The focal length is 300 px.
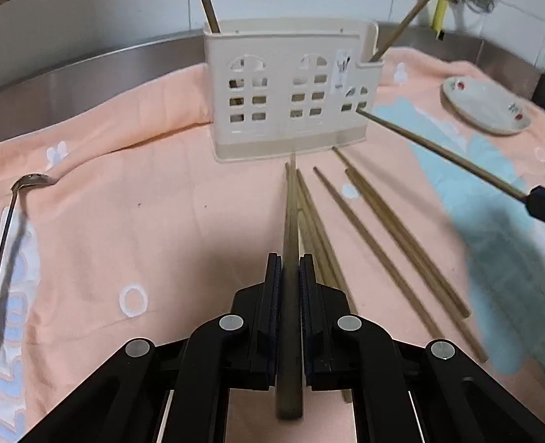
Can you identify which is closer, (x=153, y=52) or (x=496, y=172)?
(x=153, y=52)

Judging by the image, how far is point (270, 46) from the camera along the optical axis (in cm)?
23.2

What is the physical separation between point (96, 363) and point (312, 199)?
9.48 inches

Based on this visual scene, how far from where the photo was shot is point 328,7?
35.4 centimetres

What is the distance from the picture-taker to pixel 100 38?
10.70 inches

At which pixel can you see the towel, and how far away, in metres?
(101,223), 0.259 metres

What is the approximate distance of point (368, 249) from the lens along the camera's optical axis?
0.838ft

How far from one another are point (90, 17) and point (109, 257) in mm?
273

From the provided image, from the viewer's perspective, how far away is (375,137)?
36.8cm

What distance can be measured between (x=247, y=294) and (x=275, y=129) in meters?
0.240

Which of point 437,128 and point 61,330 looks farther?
point 437,128

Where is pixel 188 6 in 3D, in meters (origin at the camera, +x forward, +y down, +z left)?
(0.289, -0.256, 0.108)

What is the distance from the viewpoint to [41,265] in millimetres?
224

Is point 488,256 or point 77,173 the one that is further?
point 77,173

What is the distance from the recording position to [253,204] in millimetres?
285

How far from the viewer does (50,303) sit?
0.664 ft

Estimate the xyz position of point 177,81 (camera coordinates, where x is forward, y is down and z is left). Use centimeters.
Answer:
(32.0, -16.2, 11.5)

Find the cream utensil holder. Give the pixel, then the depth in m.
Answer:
[288,100], 0.282 m

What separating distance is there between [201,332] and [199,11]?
0.369m
